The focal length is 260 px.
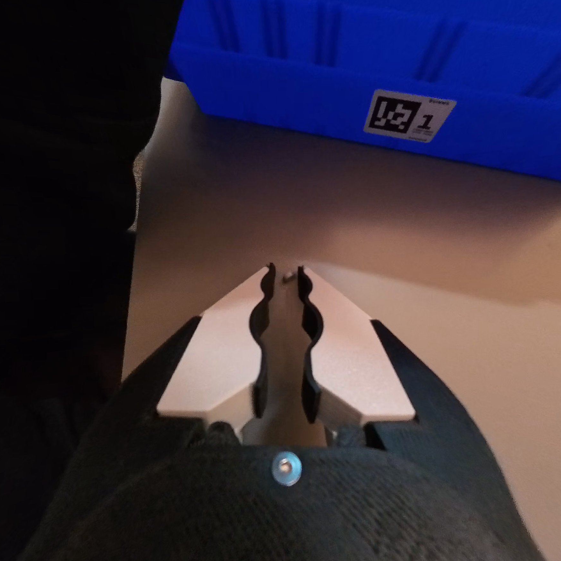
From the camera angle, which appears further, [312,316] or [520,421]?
[520,421]

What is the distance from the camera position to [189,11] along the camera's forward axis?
11.5 centimetres

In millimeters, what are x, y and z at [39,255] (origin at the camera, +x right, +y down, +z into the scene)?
(-124, -13, 137)

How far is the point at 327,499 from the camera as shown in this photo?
0.04m

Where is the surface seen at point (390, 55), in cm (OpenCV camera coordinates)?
(4.6, -9.4, 11.0)

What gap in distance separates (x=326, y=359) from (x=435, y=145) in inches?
6.02

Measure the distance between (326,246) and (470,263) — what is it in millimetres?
86

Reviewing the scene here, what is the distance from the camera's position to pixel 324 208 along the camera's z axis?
16.8cm

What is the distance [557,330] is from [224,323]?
0.18 meters

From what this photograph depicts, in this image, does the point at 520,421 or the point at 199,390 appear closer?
the point at 199,390

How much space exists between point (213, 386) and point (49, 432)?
0.21m

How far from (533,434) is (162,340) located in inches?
8.41

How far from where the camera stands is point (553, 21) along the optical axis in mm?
86

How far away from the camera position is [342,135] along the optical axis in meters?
0.17

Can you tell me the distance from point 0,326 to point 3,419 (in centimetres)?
6.8

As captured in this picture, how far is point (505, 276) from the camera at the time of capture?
0.15m

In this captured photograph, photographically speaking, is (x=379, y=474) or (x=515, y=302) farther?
(x=515, y=302)

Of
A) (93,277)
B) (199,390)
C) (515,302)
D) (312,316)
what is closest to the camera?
(199,390)

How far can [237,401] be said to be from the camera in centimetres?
6.6

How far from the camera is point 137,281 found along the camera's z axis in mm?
168

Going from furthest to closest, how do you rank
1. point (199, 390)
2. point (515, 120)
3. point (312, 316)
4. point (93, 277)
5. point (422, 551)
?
point (93, 277), point (515, 120), point (312, 316), point (199, 390), point (422, 551)

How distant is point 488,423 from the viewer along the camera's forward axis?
0.437ft

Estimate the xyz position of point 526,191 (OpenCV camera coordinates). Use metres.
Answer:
(0.153, -0.055, 0.158)
